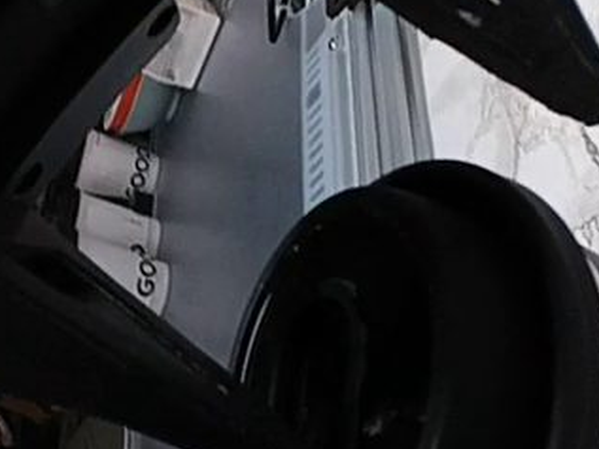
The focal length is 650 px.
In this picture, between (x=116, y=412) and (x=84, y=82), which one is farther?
(x=84, y=82)

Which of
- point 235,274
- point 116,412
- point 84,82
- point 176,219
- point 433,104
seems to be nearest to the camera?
point 116,412

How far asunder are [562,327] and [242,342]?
0.214 ft

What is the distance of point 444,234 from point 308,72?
1.282ft

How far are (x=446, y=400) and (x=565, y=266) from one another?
1.06 inches

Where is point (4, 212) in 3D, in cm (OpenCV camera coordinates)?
(-4.9, -0.3, 10.2)

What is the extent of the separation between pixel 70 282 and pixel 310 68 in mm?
388

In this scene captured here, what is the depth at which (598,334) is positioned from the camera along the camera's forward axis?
85 millimetres

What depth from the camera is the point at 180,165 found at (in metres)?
0.735

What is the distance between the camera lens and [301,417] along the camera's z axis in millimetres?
110

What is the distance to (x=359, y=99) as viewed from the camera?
390 millimetres

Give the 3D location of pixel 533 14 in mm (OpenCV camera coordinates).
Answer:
(36, -34, 94)

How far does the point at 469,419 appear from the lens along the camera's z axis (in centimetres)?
7.9

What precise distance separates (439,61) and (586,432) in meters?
0.273

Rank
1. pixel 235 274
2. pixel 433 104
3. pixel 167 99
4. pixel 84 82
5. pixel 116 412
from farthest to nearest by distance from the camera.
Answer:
pixel 167 99
pixel 235 274
pixel 433 104
pixel 84 82
pixel 116 412

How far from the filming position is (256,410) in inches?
3.82

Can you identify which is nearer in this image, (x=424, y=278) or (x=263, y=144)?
(x=424, y=278)

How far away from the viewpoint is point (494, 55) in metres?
0.114

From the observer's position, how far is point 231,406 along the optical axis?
9.1 cm

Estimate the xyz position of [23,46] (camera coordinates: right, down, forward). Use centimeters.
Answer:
(-4.7, -3.1, 10.2)

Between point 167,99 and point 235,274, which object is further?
point 167,99

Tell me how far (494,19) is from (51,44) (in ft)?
0.264

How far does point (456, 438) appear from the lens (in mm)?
77
